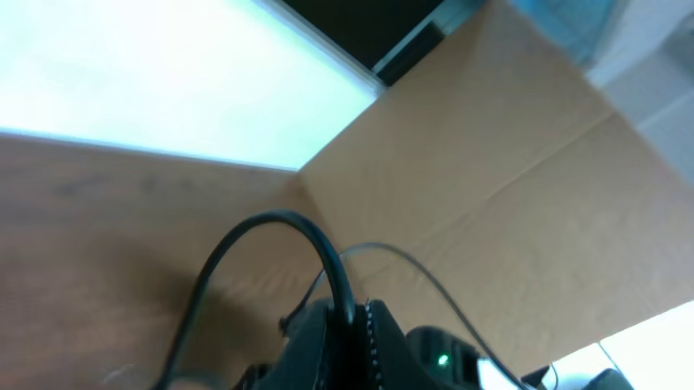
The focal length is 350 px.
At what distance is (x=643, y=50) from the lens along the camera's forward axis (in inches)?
96.71

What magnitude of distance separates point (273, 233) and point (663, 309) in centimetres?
87.5

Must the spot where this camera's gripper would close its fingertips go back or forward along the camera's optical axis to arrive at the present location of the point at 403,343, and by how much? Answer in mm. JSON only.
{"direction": "back", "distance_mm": 27}

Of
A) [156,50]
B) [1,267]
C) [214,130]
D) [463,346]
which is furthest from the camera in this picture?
[214,130]

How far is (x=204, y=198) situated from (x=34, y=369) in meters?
0.412

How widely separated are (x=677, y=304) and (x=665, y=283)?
0.152ft

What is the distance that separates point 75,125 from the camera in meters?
0.563

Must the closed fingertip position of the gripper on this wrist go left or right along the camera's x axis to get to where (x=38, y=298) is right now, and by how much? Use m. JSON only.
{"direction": "left", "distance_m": 0.377}

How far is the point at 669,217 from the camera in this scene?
740 mm

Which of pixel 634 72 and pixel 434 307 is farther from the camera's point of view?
pixel 634 72

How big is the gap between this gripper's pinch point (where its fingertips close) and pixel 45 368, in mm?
478

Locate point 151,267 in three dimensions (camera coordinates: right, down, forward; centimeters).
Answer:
(-31.8, 11.5, 56.2)

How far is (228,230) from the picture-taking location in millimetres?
750

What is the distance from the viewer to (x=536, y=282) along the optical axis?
85.6cm

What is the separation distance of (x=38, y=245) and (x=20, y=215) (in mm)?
49

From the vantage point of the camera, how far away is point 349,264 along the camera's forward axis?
108.1 centimetres

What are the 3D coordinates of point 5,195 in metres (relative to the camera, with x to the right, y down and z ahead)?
(-0.456, 0.000, 0.463)

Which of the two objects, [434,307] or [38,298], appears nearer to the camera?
[38,298]

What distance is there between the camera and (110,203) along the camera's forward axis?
572 millimetres

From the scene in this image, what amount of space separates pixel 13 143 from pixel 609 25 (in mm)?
2331

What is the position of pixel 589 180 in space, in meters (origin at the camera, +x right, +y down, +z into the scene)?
(0.555, -0.036, 0.807)

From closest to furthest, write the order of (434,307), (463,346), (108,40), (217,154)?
1. (463,346)
2. (108,40)
3. (217,154)
4. (434,307)

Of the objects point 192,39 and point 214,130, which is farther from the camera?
point 214,130

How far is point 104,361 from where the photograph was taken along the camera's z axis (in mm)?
436

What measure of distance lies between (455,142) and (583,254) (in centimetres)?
40.3

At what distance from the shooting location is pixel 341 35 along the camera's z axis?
78.1 centimetres

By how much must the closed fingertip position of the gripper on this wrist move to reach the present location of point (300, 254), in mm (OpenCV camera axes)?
(-124, 116, 812)
